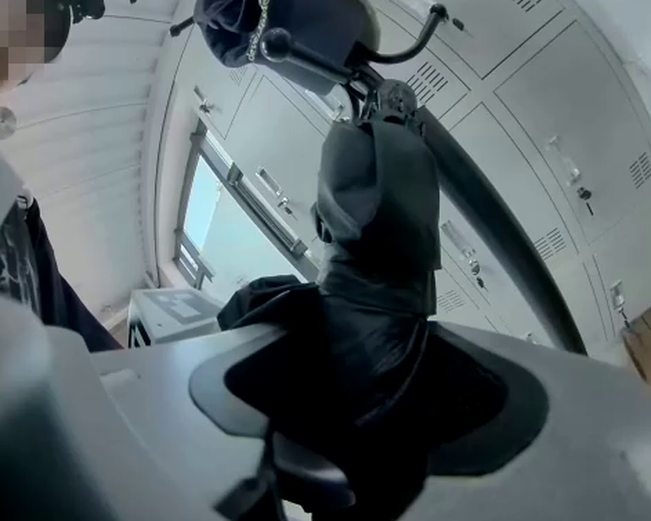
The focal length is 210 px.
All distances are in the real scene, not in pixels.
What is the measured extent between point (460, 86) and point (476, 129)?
87mm

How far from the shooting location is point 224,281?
1.608 metres

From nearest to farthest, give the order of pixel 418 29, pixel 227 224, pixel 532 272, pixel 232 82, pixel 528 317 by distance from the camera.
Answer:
pixel 532 272
pixel 418 29
pixel 528 317
pixel 232 82
pixel 227 224

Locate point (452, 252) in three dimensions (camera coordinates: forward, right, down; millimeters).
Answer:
(425, 290, -11)

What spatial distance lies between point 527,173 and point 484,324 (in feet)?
1.380

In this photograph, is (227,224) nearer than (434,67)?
No

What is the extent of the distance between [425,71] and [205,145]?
205.5cm

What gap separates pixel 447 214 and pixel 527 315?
1.240ft

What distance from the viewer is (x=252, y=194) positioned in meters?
1.695

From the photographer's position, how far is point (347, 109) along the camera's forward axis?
0.370 meters

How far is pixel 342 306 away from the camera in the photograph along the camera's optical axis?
0.105m

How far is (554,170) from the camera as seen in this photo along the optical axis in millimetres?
223

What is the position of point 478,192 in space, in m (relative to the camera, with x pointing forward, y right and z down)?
(0.168, 0.155, -0.065)

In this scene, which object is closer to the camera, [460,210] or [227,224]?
[460,210]

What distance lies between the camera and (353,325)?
0.103m

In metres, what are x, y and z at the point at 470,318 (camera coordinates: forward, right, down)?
(0.497, 0.392, 0.179)

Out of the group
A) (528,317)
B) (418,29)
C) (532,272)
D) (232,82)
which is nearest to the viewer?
(532,272)

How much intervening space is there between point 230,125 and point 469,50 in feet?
2.165

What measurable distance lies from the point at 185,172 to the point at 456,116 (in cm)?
264.7

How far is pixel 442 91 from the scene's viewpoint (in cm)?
26.2

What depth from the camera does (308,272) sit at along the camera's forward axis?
1.757m

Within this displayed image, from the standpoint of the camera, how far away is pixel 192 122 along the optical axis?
154.8cm
